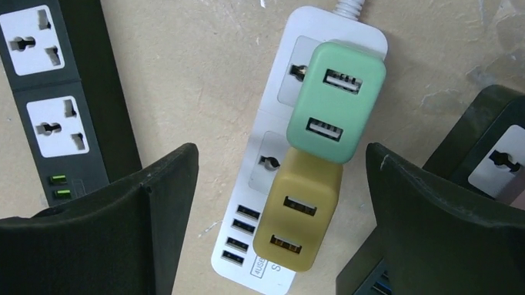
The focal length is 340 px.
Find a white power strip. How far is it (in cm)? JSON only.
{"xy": [316, 27], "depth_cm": 15.4}
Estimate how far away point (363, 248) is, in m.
0.203
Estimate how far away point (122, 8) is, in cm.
20.1
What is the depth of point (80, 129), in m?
0.189
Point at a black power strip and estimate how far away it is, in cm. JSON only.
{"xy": [45, 13], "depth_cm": 18.0}
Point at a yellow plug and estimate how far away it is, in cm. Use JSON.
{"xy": [302, 196], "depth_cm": 12.5}
